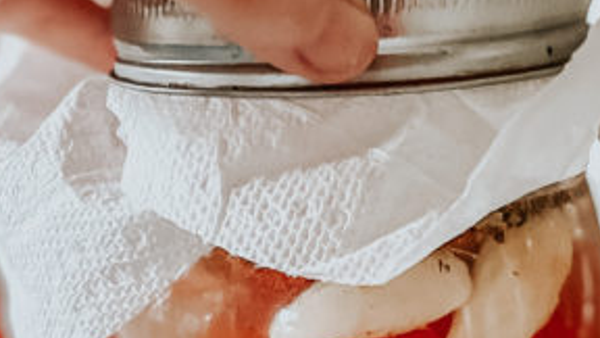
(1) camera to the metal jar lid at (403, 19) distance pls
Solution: about 16.0 in
